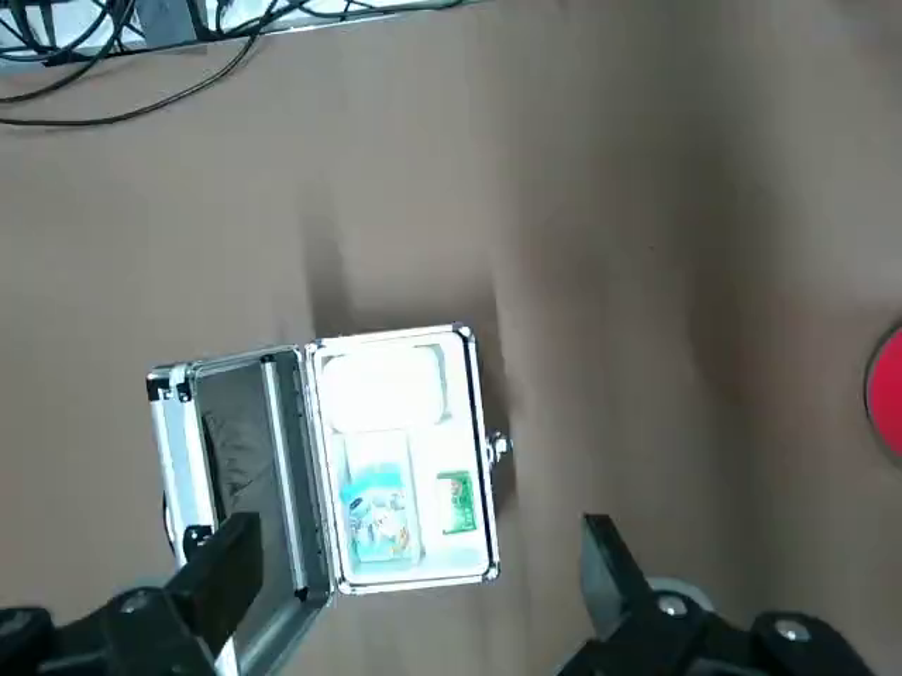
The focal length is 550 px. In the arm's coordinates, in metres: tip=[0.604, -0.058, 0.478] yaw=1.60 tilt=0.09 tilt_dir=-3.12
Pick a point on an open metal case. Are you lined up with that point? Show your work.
Open metal case: pixel (338, 466)
Going straight down, the gripper lands at: (451, 383)
Gap right in the picture ≈ -0.113 m
Gap up in the picture ≈ -0.086 m
Picture right, in the arm's axes = (cos(yaw), sin(yaw)) = (cos(1.60), sin(1.60)) = (-0.029, 1.000)
Picture up, in the arm's axes = (-sin(yaw), cos(yaw)) = (-1.000, -0.029)
Move = gap right × picture right + gap up × picture up = -0.113 × (-0.029, 1.000) + (-0.086) × (-1.000, -0.029) = (0.089, -0.111) m
New position = tip + move = (0.604, -0.058) + (0.089, -0.111) = (0.693, -0.169) m
Length of the move = √(0.089² + (-0.111)²) = 0.142 m
Lined up (within 0.02 m)? 0.142 ≥ 0.02, so no
